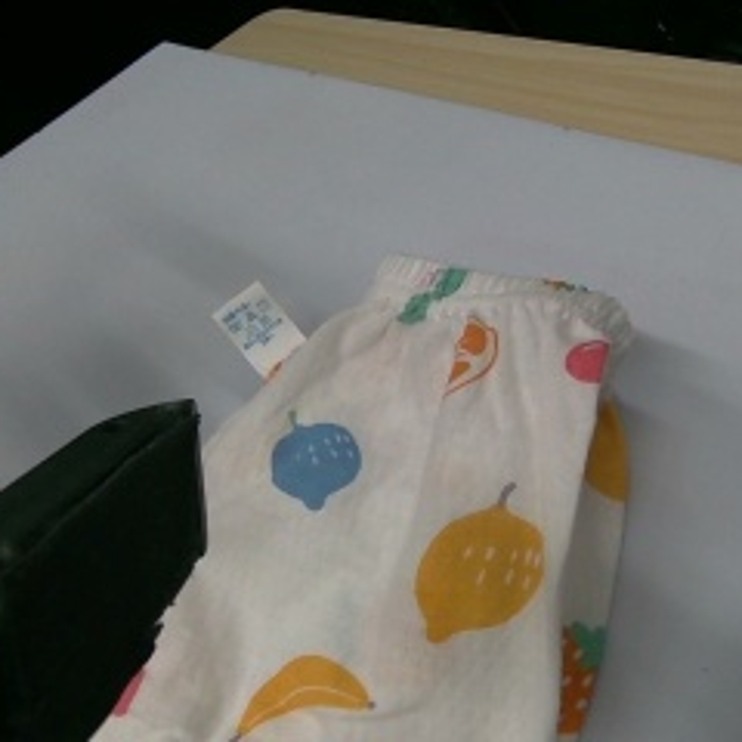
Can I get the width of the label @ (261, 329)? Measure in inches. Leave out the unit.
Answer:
0.8
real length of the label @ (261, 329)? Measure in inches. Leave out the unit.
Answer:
1.2
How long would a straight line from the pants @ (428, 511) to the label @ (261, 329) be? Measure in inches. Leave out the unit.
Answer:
4.3
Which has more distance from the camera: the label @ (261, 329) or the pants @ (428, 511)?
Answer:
label
